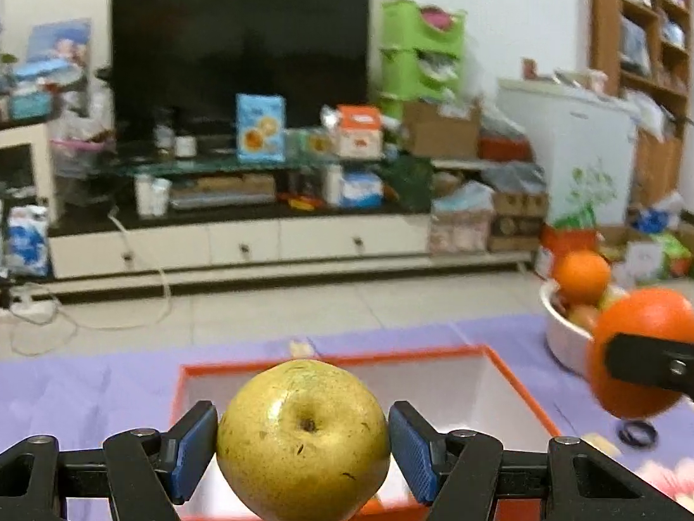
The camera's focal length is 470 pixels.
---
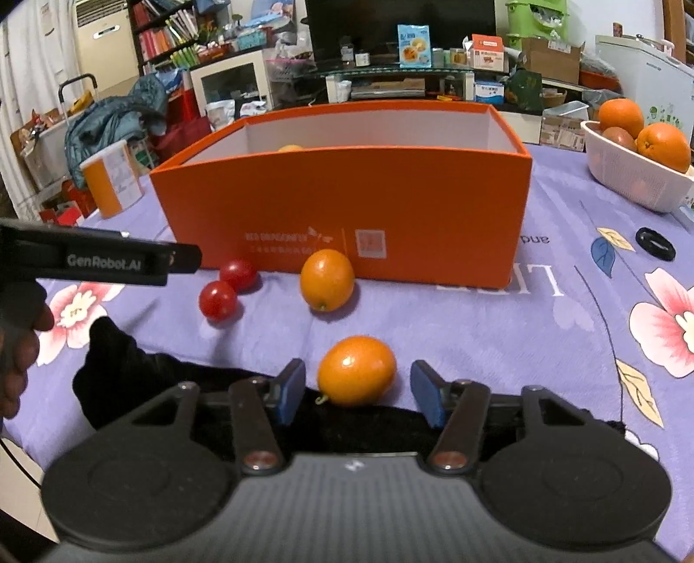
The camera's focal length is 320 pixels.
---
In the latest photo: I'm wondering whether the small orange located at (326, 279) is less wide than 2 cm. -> no
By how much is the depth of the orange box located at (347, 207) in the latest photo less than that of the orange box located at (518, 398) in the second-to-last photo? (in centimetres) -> 16.8 cm
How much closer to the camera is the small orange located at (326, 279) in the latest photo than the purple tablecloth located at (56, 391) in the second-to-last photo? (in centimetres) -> 30.5 cm
